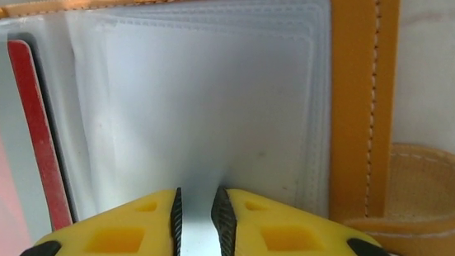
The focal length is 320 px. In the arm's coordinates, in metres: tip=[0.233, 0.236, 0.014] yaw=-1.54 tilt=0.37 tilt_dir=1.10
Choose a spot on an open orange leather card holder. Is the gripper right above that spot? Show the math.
Open orange leather card holder: pixel (357, 92)
Spot straight below the gripper: (202, 205)
Gap right in the image ≈ 0.037 m
Gap up in the image ≈ 0.036 m
Image right, in the arm's axes = (cos(yaw), sin(yaw)) = (cos(-1.54), sin(-1.54)) = (0.031, -1.000)
Image up, in the arm's axes = (-sin(yaw), cos(yaw)) = (1.000, 0.031)
Move = gap right × image right + gap up × image up = 0.037 × (0.031, -1.000) + 0.036 × (1.000, 0.031) = (0.037, -0.036) m
Target = tip + move = (0.233, 0.236) + (0.037, -0.036) = (0.270, 0.200) m
Length of the move = √(0.037² + (-0.036)²) = 0.052 m
Lined up (within 0.02 m)? 0.052 ≥ 0.02, so no
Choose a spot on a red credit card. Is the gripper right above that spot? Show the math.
Red credit card: pixel (34, 132)
Spot straight below the gripper: (202, 205)
Gap right in the image ≈ -0.051 m
Gap up in the image ≈ 0.019 m
Image right, in the arm's axes = (cos(yaw), sin(yaw)) = (cos(-1.54), sin(-1.54)) = (0.031, -1.000)
Image up, in the arm's axes = (-sin(yaw), cos(yaw)) = (1.000, 0.031)
Move = gap right × image right + gap up × image up = -0.051 × (0.031, -1.000) + 0.019 × (1.000, 0.031) = (0.017, 0.052) m
Target = tip + move = (0.233, 0.236) + (0.017, 0.052) = (0.250, 0.288) m
Length of the move = √(0.017² + 0.052²) = 0.055 m
Lined up (within 0.02 m)? 0.055 ≥ 0.02, so no
